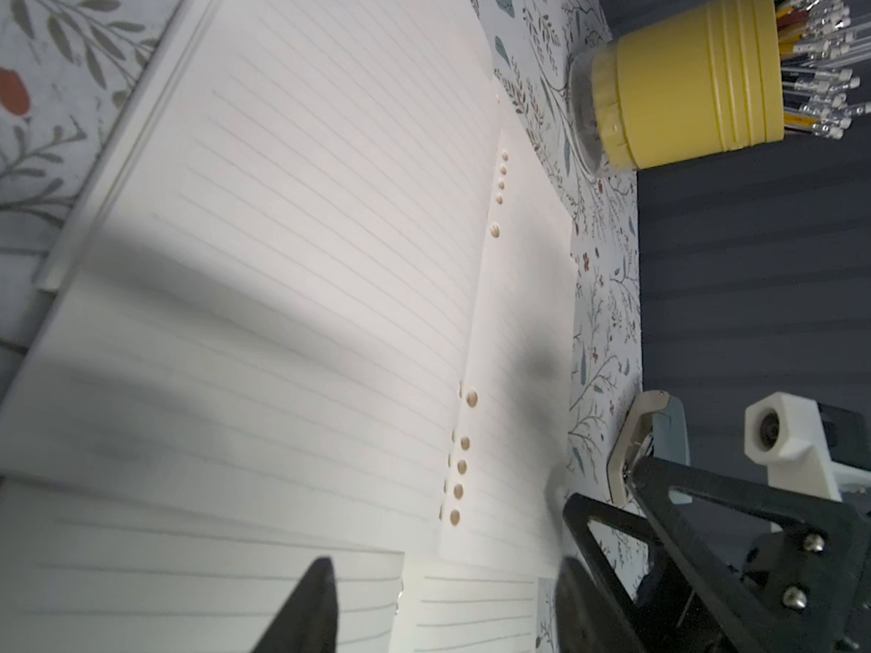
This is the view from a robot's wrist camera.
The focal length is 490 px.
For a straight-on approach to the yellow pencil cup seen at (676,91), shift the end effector 0.18 m to the right and 0.05 m up.
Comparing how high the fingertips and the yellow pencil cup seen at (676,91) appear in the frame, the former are lower.
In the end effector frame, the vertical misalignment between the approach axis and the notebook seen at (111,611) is 0.02 m down.
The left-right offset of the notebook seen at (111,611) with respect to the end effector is 0.08 m to the left.
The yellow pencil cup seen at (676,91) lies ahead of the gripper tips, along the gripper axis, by 0.35 m.
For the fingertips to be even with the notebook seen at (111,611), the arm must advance 0.01 m.
